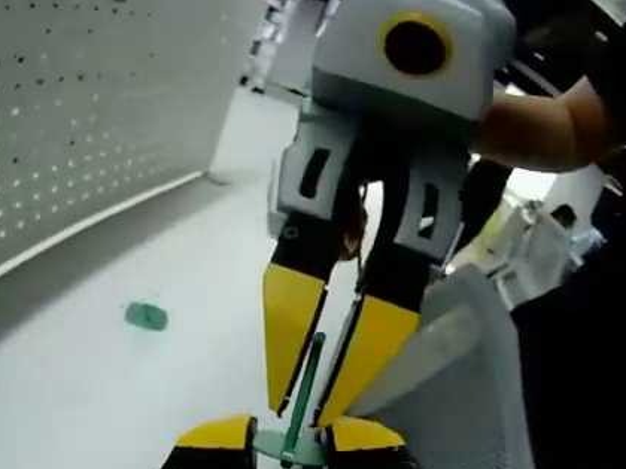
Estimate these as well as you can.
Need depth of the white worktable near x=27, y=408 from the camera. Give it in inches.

Estimated at 5.8 inches.

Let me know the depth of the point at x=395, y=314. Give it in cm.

10.0 centimetres, roughly.

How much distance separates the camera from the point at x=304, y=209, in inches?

Somewhere near 4.6 inches.

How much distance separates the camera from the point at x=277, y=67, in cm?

482.6 centimetres from the camera.

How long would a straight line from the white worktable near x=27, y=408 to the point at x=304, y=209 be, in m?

Roughly 0.271 metres in a straight line.

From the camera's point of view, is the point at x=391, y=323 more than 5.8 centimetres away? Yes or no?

yes

